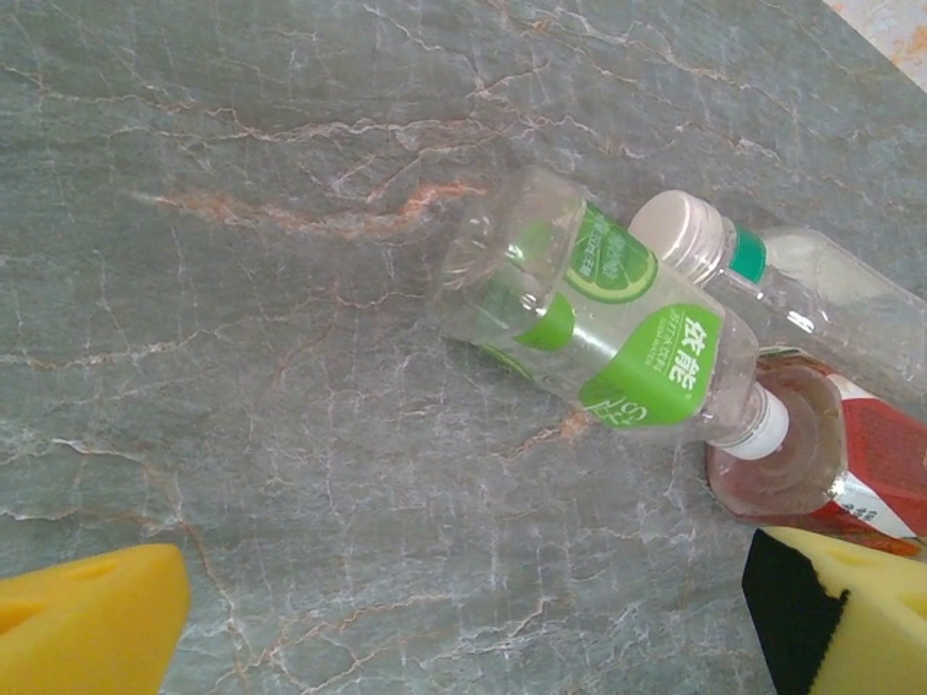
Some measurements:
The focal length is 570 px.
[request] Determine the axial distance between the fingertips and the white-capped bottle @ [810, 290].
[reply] Around 16.6 cm.
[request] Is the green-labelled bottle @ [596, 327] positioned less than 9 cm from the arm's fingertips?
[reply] No.
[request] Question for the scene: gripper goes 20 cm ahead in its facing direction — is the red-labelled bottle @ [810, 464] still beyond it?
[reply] No.
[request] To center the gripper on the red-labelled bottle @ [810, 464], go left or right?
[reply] Right.
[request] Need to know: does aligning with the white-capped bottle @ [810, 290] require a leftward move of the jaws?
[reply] No.
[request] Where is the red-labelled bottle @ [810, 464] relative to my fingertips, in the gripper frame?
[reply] 14.1 cm right, 7.1 cm down, 12.0 cm forward.
